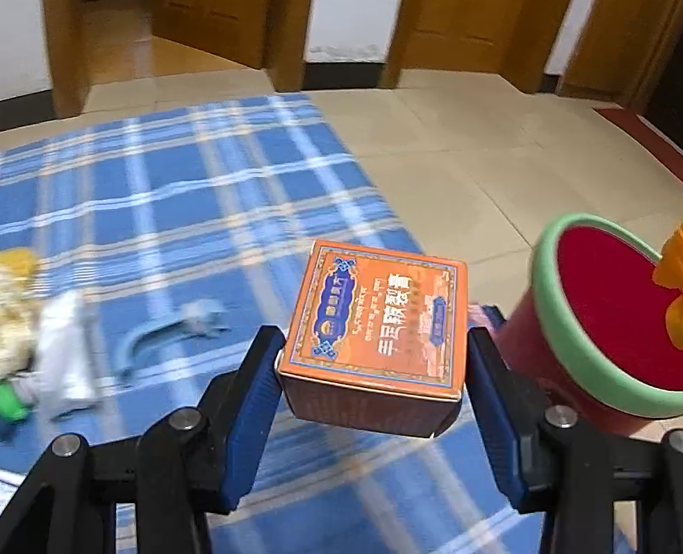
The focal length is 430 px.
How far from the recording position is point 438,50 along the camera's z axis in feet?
6.088

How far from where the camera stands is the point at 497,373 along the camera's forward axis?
95 millimetres

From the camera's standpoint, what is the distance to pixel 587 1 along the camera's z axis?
5.256 ft

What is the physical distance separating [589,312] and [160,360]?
1.625 feet

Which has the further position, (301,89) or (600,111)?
(600,111)

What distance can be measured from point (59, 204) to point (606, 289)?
586 mm

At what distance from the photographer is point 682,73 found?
1848 millimetres

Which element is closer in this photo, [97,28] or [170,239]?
[170,239]

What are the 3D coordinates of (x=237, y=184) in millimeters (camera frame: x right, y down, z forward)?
(-83, -72, 327)

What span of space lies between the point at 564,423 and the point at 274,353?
72 millimetres

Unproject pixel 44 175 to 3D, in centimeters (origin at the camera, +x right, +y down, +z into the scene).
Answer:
(-26.4, -7.9, 30.2)

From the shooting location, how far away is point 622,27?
176.7 centimetres

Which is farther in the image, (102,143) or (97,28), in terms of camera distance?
(97,28)

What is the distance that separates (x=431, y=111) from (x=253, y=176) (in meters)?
1.493

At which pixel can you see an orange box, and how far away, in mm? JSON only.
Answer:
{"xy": [378, 337], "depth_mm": 109}

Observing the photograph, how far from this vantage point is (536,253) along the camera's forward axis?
14.22 inches

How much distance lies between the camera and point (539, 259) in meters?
0.353

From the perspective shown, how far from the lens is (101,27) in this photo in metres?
1.910
